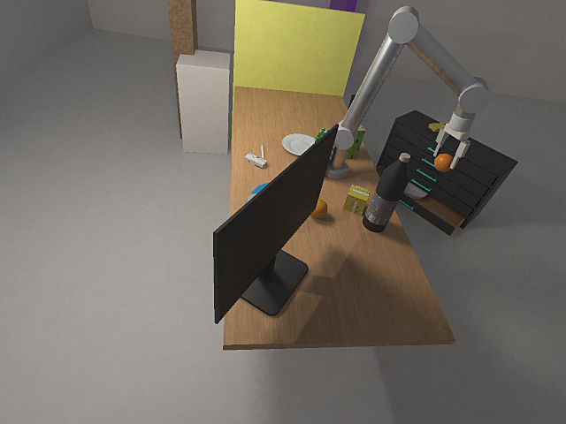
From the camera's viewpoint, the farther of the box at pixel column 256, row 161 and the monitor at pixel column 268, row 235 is the box.
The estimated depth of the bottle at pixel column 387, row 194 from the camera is 1.09 m.
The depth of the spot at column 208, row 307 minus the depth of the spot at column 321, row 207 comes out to 0.42 m.
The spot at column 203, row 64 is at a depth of 2.09 m.
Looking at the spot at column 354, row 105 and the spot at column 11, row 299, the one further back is the spot at column 11, row 299.
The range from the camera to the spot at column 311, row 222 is 1.21 m.
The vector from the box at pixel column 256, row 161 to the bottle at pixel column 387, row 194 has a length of 0.57 m.
